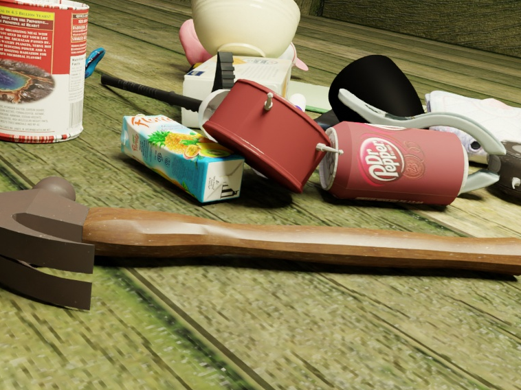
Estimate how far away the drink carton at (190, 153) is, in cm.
50.0
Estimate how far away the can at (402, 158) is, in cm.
52.5
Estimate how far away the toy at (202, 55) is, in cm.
104.6
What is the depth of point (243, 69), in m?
0.727
